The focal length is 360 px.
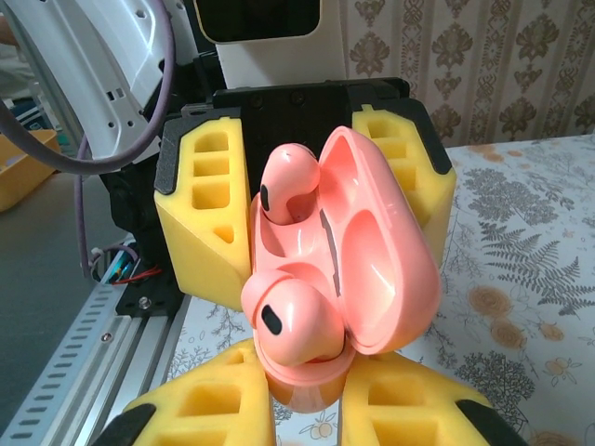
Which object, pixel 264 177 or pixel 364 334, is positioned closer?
pixel 364 334

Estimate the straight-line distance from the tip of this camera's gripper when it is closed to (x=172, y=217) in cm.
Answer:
5.1

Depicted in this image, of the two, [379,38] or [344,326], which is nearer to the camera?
[344,326]

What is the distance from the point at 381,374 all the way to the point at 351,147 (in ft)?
0.161

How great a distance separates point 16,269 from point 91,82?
0.322 metres

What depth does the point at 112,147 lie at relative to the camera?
0.352m

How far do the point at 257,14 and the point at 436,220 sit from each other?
0.090m

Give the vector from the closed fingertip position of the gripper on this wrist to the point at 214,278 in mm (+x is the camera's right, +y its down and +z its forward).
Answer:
(-23, -21, 1)

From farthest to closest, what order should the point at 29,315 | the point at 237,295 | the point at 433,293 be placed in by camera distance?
the point at 29,315, the point at 237,295, the point at 433,293

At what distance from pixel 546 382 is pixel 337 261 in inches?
12.52

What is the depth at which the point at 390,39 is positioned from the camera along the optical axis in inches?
24.23

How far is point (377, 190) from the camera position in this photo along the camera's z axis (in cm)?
7.2

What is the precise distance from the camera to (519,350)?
321mm

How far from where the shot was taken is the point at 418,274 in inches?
2.37

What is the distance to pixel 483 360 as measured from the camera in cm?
31.7

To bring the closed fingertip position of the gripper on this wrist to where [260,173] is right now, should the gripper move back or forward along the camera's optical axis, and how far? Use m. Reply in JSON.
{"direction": "forward", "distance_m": 0.061}

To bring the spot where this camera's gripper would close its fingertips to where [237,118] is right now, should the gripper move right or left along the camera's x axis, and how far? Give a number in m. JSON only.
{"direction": "left", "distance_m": 0.023}

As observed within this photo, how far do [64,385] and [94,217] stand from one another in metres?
0.311

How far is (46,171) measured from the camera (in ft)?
2.322

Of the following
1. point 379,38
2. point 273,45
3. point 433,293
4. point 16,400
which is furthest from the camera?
point 379,38

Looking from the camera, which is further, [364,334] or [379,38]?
[379,38]

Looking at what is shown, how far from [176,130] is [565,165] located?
63.8cm

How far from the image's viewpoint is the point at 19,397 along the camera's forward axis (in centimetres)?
33.7

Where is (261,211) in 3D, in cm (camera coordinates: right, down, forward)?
(-1.0, -0.3, 9.6)

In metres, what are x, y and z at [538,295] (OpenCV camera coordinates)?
(0.243, 0.075, 0.367)

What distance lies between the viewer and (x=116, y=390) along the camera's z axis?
13.21 inches

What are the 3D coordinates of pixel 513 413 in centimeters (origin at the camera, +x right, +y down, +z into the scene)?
(16.6, 14.9, 27.9)
